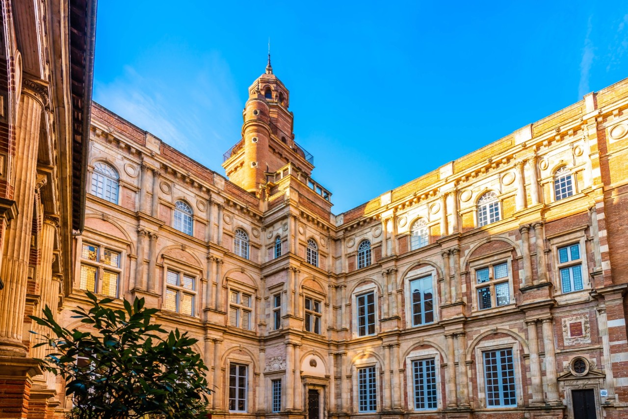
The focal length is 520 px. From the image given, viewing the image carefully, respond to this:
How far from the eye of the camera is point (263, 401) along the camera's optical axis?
27688 mm

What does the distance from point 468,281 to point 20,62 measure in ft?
75.4

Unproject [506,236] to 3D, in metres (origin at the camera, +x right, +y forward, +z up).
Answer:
(9.42, 25.38, -1.30)

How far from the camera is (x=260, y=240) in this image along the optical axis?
3136cm

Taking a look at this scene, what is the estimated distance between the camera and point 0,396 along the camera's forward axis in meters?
7.00

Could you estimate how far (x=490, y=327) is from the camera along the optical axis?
968 inches

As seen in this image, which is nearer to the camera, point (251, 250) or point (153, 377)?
point (153, 377)

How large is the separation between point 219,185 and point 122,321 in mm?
24161

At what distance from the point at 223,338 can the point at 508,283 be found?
14.4 meters

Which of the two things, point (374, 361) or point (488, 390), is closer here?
point (488, 390)

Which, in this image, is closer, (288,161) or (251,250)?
(251,250)

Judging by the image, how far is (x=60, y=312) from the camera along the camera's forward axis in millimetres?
19641

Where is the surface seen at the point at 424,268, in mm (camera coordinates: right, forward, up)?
(5983, 28188, -3225)

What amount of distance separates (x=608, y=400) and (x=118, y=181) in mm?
22883

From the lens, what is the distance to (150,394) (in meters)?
5.52

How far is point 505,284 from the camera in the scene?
24984 millimetres

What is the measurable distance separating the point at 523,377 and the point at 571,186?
893cm

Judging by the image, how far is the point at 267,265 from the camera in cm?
3038

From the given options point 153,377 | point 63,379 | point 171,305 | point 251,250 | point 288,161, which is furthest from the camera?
point 288,161

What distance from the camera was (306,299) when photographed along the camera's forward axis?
29.9 metres

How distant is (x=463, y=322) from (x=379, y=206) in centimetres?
915

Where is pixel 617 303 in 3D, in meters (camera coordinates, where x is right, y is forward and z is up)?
(11.98, 20.48, -3.70)

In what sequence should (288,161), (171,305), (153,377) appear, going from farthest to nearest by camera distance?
(288,161), (171,305), (153,377)
